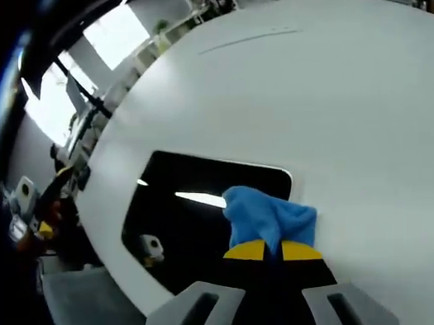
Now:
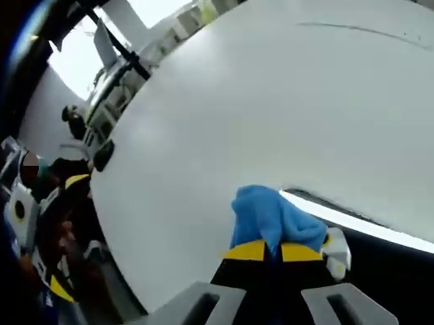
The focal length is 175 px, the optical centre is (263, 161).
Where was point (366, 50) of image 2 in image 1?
[227, 56]
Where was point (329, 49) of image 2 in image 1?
[203, 67]
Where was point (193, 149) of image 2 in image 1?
[128, 150]
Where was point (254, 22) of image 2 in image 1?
[175, 58]
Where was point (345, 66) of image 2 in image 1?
[205, 75]
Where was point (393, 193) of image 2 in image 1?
[203, 135]
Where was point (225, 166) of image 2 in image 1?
[138, 152]
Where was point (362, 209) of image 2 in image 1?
[184, 149]
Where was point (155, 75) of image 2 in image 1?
[115, 113]
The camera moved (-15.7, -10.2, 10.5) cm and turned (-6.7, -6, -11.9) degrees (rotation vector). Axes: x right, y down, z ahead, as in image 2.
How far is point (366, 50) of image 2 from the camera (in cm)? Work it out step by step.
In image 1: (227, 56)
Lens distortion: too large to triangulate
Estimated depth ≈ 20.0 cm
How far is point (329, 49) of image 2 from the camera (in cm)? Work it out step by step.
In image 1: (203, 67)
Lens distortion: too large to triangulate
Estimated depth ≈ 22.1 cm
